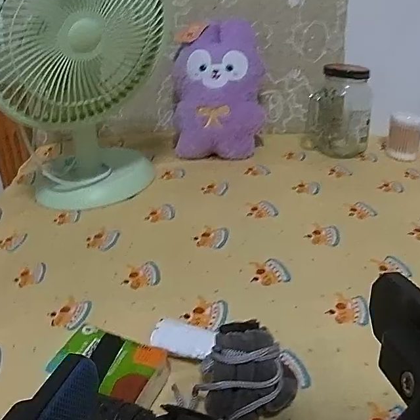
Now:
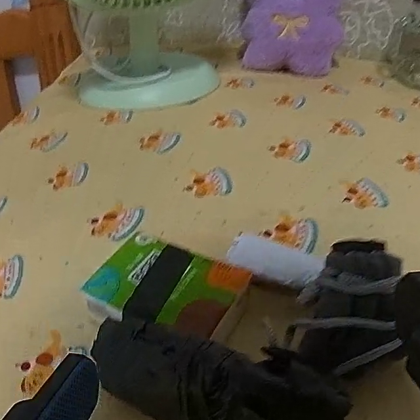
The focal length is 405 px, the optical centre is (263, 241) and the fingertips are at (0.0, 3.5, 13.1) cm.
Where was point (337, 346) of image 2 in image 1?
[228, 401]
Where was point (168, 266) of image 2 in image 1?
[106, 350]
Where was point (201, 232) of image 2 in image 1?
[135, 319]
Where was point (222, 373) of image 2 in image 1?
out of view
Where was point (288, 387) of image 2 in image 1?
out of view
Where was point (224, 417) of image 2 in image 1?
out of view
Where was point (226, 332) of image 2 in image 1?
[151, 397]
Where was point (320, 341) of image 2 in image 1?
[217, 398]
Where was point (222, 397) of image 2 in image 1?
out of view
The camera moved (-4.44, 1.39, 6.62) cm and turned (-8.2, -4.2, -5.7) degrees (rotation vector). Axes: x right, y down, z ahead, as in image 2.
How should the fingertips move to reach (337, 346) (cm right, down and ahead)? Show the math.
In image 1: (228, 401)
Lens distortion: too large to triangulate
Depth ≈ 16.9 cm
Right of the camera ≈ 3.2 cm
Down from the camera ≈ 4.5 cm
Offset = (right, down, depth) − fingertips = (3.2, 4.5, 16.9) − (0.0, 3.5, 13.1) = (3.2, 1.0, 3.8) cm
If I closed now, would that point be between the fingertips? no
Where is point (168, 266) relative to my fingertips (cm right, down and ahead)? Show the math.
In image 1: (106, 350)
Lens distortion: too large to triangulate
Depth ≈ 20.1 cm
Right of the camera = (x − centre x) × depth / focal length = (168 − 263) × 20.1 / 405 = -4.7 cm
Down from the camera = (y − centre y) × depth / focal length = (266 − 241) × 20.1 / 405 = 1.2 cm
Offset = (right, down, depth) − fingertips = (-4.7, 1.2, 20.1) − (0.0, 3.5, 13.1) = (-4.7, -2.3, 7.0) cm
If I closed now, would that point be between the fingertips? no
